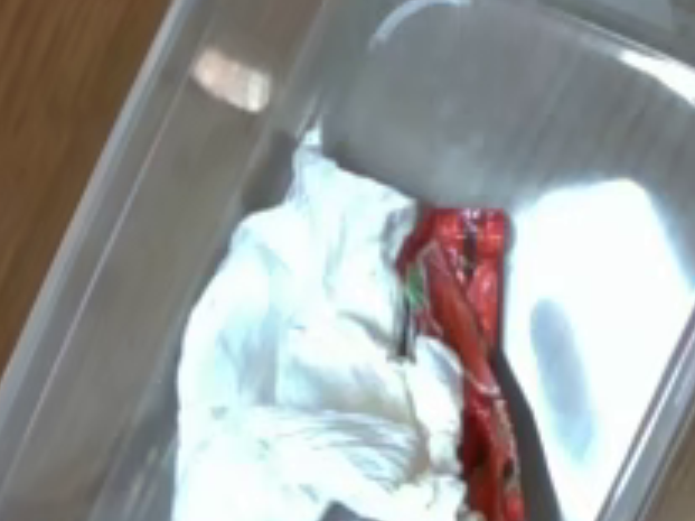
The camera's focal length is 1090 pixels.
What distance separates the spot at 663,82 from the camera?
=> Roughly 38.1 cm.
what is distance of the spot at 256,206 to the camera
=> Roughly 42.8 cm.
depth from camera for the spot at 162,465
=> Roughly 43.9 cm.
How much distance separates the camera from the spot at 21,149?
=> Roughly 48.3 cm.
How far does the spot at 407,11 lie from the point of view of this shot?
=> Roughly 41.7 cm.
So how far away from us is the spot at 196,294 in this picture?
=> Roughly 43.2 cm.
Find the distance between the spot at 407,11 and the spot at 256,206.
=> Roughly 9.4 cm.
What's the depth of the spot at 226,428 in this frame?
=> Roughly 39.7 cm.
